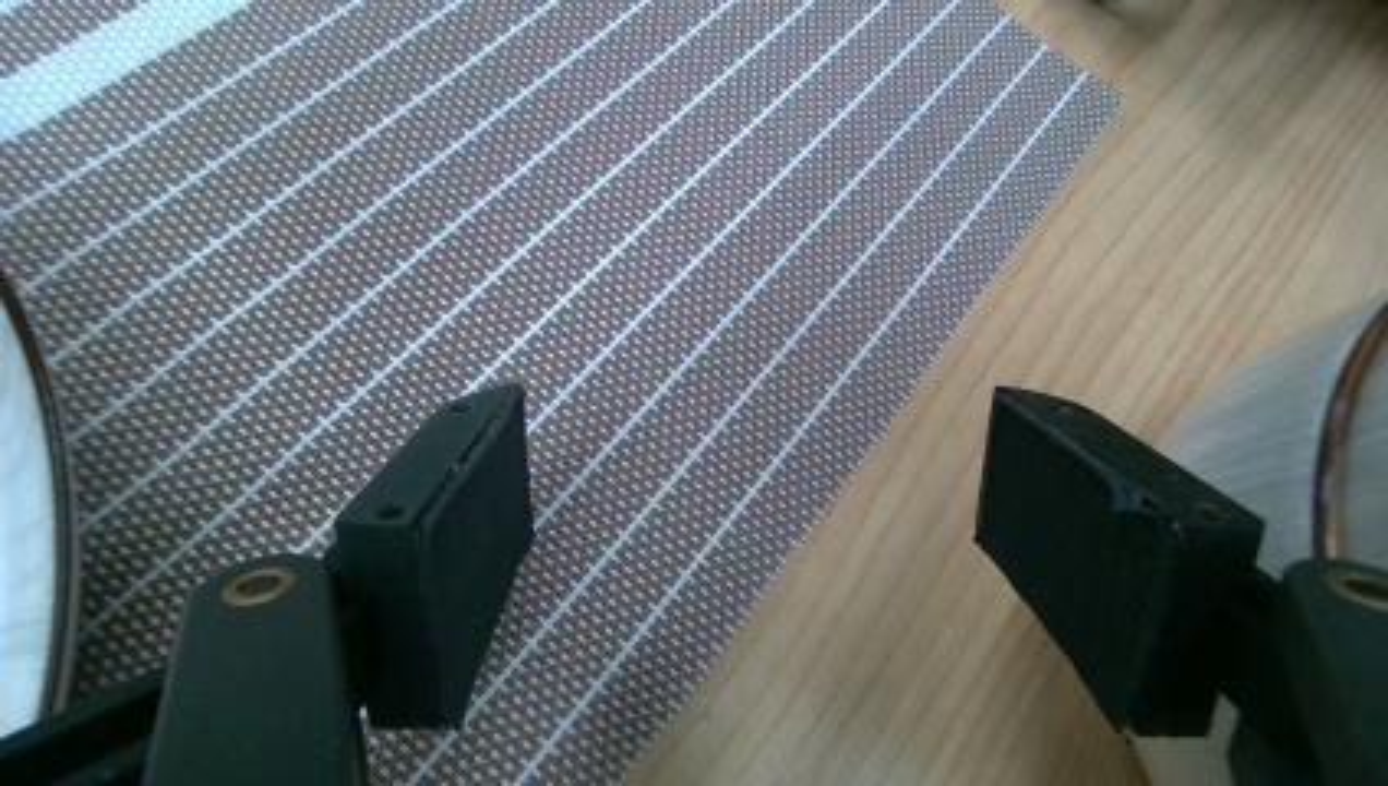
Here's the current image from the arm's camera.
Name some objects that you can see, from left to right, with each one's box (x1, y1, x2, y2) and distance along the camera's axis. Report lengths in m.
- white plate: [0, 275, 75, 737]; 0.085 m
- striped woven placemat: [0, 0, 1116, 783]; 0.148 m
- white ceramic bowl: [1136, 298, 1388, 786]; 0.089 m

